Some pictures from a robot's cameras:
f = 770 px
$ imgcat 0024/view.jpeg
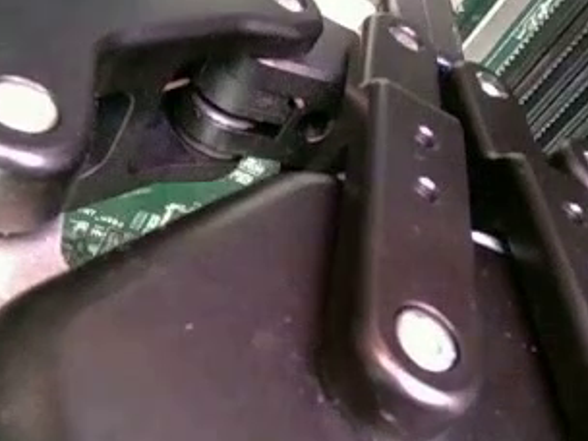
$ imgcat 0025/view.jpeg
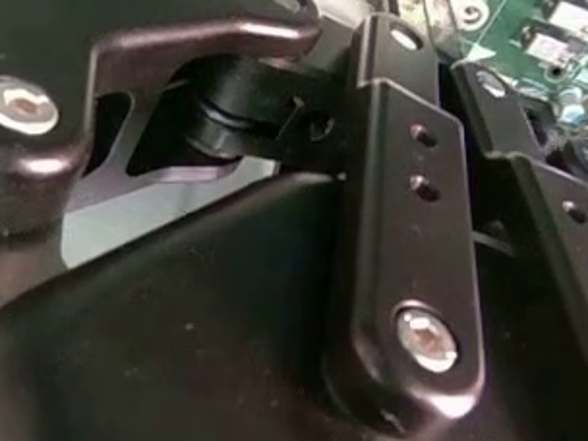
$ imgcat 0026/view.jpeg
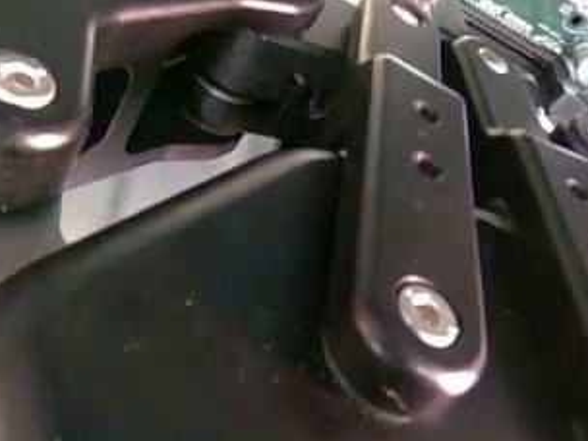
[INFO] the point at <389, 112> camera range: 9 centimetres
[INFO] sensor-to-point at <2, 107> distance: 7 centimetres
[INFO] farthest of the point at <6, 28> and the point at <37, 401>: the point at <6, 28>
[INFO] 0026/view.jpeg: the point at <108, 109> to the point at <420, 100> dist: 4 centimetres
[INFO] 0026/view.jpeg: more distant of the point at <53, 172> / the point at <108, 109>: the point at <108, 109>
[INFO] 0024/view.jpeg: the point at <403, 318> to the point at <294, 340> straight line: 1 centimetre
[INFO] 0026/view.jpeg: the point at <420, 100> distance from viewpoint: 9 centimetres
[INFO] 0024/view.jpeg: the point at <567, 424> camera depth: 7 centimetres
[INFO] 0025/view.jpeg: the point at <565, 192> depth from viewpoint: 9 centimetres
